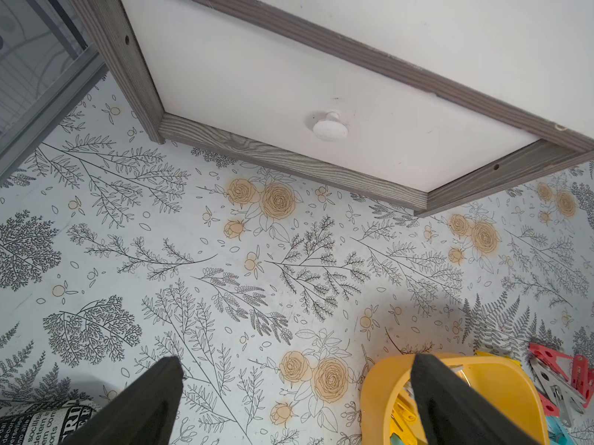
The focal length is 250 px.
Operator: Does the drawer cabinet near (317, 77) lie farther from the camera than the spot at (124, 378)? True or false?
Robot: False
